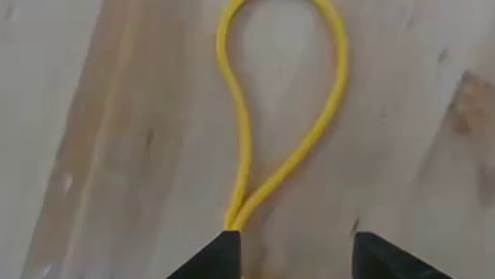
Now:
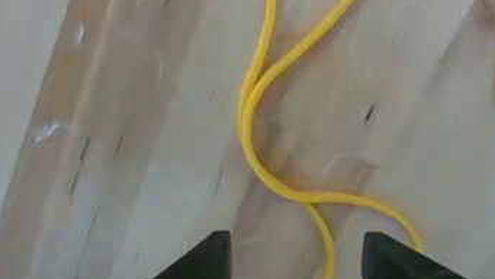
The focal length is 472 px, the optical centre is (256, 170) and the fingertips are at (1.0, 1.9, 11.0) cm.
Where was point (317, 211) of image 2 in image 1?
out of view
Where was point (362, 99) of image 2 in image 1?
[346, 214]
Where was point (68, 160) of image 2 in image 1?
out of view
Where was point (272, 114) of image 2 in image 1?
[257, 237]
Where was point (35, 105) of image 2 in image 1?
[29, 249]
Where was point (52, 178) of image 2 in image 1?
out of view
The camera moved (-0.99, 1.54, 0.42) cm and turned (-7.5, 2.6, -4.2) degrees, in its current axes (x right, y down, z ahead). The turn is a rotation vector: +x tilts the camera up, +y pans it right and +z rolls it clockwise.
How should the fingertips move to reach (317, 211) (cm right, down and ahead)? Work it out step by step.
In image 1: out of view, so can't triangulate
Estimated depth ≈ 13.6 cm
Right of the camera = (x - centre x) * depth / focal length = (317 - 256) * 13.6 / 472 = 1.8 cm
Down from the camera = (y - centre y) * depth / focal length = (211 - 170) * 13.6 / 472 = 1.2 cm
Offset = (right, down, depth) - fingertips = (1.8, 1.2, 13.6) - (1.0, 1.9, 11.0) = (0.8, -0.7, 2.6) cm
Between the fingers? no
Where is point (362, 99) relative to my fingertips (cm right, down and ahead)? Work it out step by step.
In image 1: (346, 214)
Lens distortion: small
Corrected for the turn = (346, 214) rotated by (7.5, -2.6, 4.2) degrees = (322, 158)
Disparity in y = 158 - 99 = 59 px
Pixels from centre = 158 - 170 = -12 px
Depth = (focal length * move down - pixels from centre * move ahead) / disparity = (472 * 1.54 - (-12) * 0.42) / 59 = (726.88 - (-5.04)) / 59 = 731.92 / 59 = 12.4 cm
Right of the camera = (x - centre x) * depth / focal length = (362 - 256) * 12.4 / 472 = 2.8 cm
Down from the camera = (y - centre y) * depth / focal length = (99 - 170) * 12.4 / 472 = -1.9 cm
Offset = (right, down, depth) - fingertips = (2.8, -1.9, 12.4) - (1.0, 1.9, 11.0) = (1.8, -3.8, 1.4) cm
Between the fingers? no
